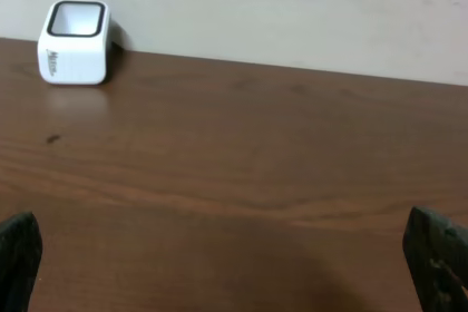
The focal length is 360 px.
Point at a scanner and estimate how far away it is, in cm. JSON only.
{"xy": [72, 42], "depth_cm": 47.0}
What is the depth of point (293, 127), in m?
0.449
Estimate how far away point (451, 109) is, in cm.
51.9
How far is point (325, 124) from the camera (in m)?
0.460
